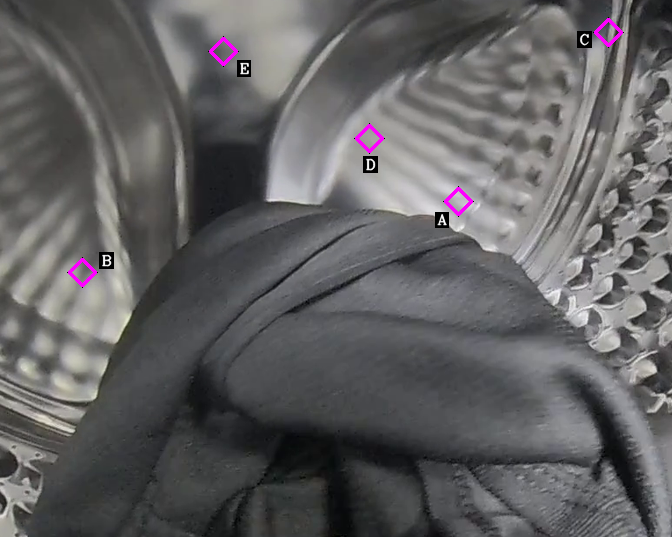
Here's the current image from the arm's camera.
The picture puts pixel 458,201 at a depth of 26.7 cm.
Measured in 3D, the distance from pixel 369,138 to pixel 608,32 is 18.5 cm.
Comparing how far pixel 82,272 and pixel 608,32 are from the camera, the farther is pixel 608,32.
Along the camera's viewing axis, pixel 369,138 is 22.3 cm out.
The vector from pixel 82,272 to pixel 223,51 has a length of 12.4 cm.
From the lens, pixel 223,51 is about 18.1 cm away.
